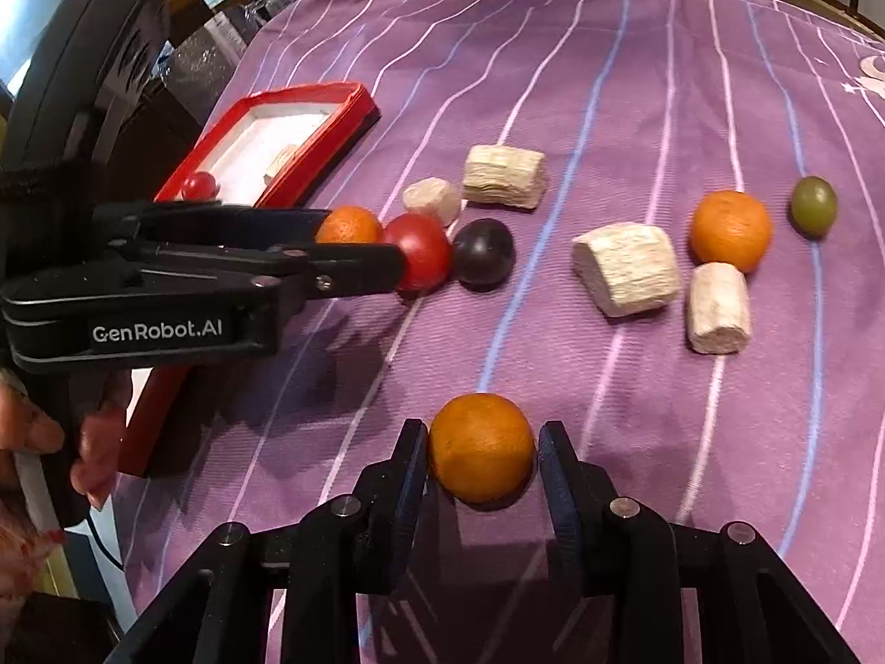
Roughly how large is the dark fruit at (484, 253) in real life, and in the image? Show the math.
Real span ≈ 2.8 cm
Edges: (484, 218), (484, 288)
Span in the image = 288 - 218 = 70 px
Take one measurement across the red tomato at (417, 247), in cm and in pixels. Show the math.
Real span ≈ 3.3 cm
Edges: (408, 213), (430, 289)
Span in the image = sqrt((430 - 408)^2 + (289 - 213)^2) = 79 px
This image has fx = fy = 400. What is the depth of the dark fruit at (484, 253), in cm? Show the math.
Depth = focal length * real span / span in the image = 400 * 2.8 / 70 = 16.0 cm
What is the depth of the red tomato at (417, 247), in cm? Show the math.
Depth = focal length * real span / span in the image = 400 * 3.3 / 79 = 16.7 cm
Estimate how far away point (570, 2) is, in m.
0.27
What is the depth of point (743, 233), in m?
0.12
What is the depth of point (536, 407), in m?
0.14
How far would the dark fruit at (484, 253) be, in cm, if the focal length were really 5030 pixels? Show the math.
Depth = focal length * real span / span in the image = 5030 * 2.8 / 70 = 201.2 cm
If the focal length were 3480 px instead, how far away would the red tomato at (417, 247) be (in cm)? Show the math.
Depth = focal length * real span / span in the image = 3480 * 3.3 / 79 = 145.4 cm
